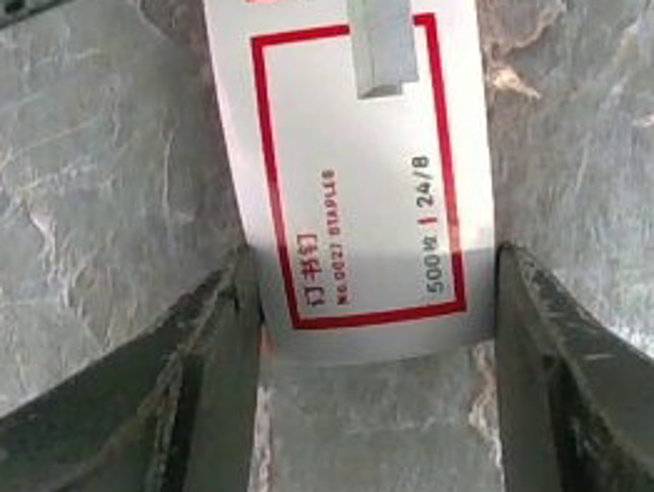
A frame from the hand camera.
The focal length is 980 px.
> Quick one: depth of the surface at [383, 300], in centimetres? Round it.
It's 14 cm away.
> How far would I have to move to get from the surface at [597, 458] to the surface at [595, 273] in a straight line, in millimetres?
Around 79 mm.
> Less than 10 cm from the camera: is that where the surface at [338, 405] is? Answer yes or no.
No.
